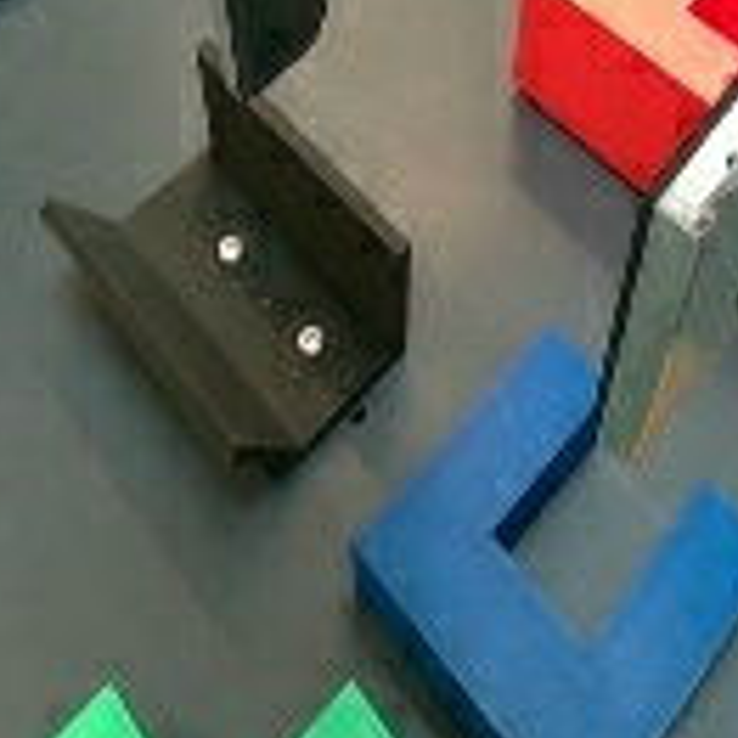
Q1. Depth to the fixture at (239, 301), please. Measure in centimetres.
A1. The depth is 36.1 cm.

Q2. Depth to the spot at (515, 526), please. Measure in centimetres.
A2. The depth is 30.9 cm.

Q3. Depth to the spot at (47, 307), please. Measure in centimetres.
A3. The depth is 37.0 cm.

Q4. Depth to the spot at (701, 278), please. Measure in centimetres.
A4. The depth is 10.7 cm.

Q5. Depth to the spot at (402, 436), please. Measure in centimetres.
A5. The depth is 34.0 cm.

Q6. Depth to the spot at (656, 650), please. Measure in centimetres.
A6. The depth is 26.9 cm.

